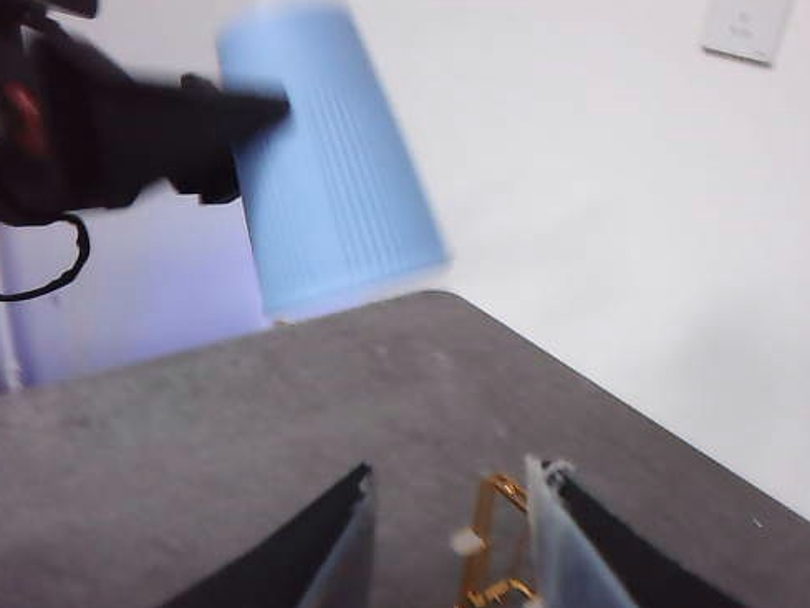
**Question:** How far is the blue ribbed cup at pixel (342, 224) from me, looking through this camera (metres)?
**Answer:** 0.260 metres

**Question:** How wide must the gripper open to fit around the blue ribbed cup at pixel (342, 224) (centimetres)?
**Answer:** 6.2 centimetres

